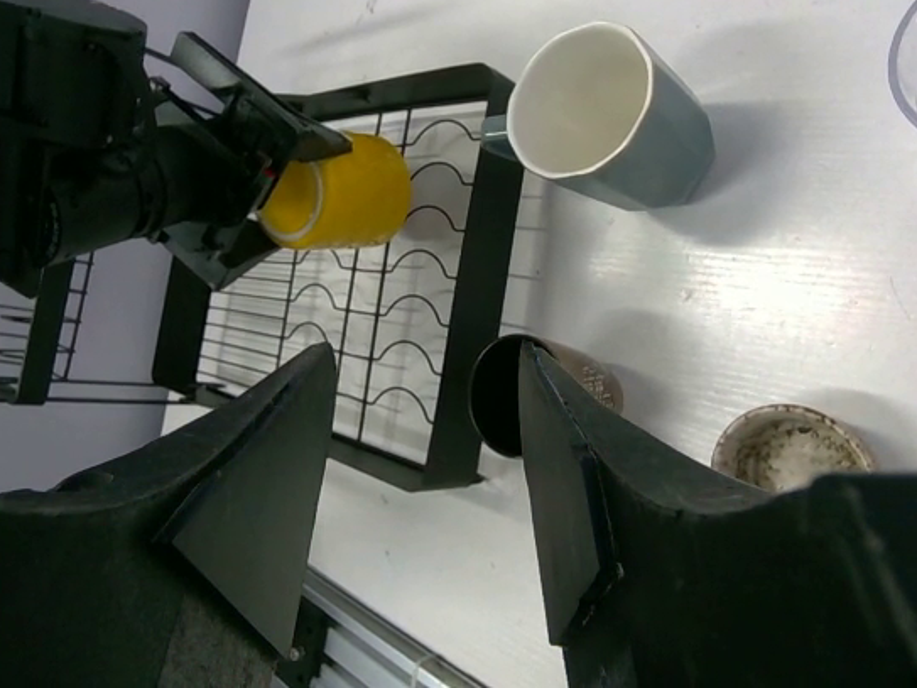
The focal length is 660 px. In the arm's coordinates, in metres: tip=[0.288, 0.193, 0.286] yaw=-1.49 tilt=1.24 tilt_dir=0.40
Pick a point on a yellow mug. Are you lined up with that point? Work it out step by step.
Yellow mug: at (345, 202)
Going straight down, the gripper lands at: (770, 404)
Gap right in the image ~ -0.236 m
Gap up in the image ~ 0.142 m
Image right, in the arm's axes = (cos(yaw), sin(yaw)) = (cos(-1.49), sin(-1.49)) = (0.081, -0.997)
Image up, in the arm's axes = (-sin(yaw), cos(yaw)) = (0.997, 0.081)
Move = gap right * image right + gap up * image up = -0.236 * (0.081, -0.997) + 0.142 * (0.997, 0.081) = (0.122, 0.247) m
Goal = tip + move = (0.288, 0.193) + (0.122, 0.247) = (0.410, 0.440) m
Length of the move = sqrt(0.122**2 + 0.247**2) = 0.275 m
Lined up (within 0.02 m)? 0.275 >= 0.02, so no
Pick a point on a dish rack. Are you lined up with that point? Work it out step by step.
Dish rack: at (406, 308)
Going straight down, the gripper lands at: (770, 404)
Gap right in the image ~ -0.273 m
Gap up in the image ~ 0.086 m
Image right, in the arm's axes = (cos(yaw), sin(yaw)) = (cos(-1.49), sin(-1.49)) = (0.081, -0.997)
Image up, in the arm's axes = (-sin(yaw), cos(yaw)) = (0.997, 0.081)
Move = gap right * image right + gap up * image up = -0.273 * (0.081, -0.997) + 0.086 * (0.997, 0.081) = (0.064, 0.279) m
Goal = tip + move = (0.288, 0.193) + (0.064, 0.279) = (0.352, 0.472) m
Length of the move = sqrt(0.064**2 + 0.279**2) = 0.286 m
Lined up (within 0.02 m)? 0.286 >= 0.02, so no
